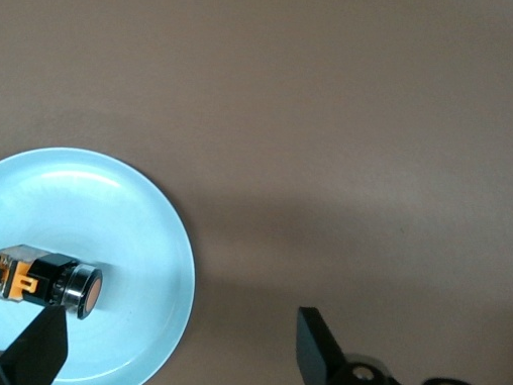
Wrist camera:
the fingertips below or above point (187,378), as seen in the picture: Above.
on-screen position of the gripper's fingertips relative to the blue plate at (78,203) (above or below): Below.
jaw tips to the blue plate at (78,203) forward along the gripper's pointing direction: 4.9 inches.
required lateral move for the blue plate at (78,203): Left.
